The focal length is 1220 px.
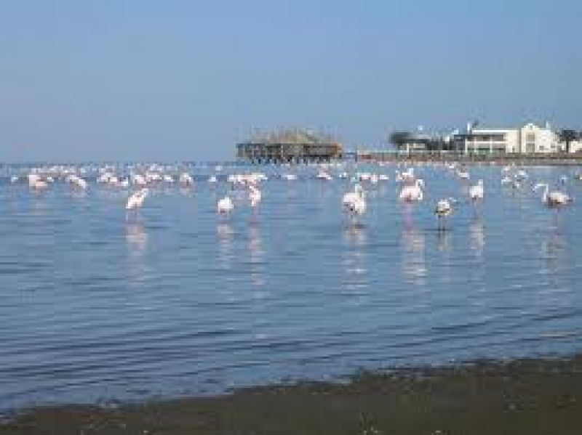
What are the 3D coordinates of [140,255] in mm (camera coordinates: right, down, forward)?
(-3360, 842, 27141)

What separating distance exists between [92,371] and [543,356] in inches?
183

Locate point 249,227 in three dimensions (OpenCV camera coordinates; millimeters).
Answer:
(-1291, 314, 37625)

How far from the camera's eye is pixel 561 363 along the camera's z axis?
39.7 ft

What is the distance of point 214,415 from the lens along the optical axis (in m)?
9.89

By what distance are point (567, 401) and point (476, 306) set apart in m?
7.25

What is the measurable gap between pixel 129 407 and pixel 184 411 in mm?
507

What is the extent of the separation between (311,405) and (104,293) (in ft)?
31.7

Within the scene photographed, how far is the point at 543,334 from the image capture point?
14.6m

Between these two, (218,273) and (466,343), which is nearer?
(466,343)

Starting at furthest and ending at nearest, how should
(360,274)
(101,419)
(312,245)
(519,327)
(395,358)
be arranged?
(312,245)
(360,274)
(519,327)
(395,358)
(101,419)

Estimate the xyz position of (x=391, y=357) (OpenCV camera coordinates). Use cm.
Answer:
(106, 149, 1292)

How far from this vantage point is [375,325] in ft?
50.6

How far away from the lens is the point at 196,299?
60.4ft

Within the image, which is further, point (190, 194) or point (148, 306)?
point (190, 194)

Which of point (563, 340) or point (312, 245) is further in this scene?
point (312, 245)

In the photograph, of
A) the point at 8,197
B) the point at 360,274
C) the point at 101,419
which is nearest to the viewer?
the point at 101,419

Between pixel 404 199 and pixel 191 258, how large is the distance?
2519 cm

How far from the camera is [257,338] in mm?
14422

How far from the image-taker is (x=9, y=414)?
1010 centimetres

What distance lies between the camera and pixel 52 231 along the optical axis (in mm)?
36656

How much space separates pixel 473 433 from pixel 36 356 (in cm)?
573

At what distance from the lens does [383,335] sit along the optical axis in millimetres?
14523
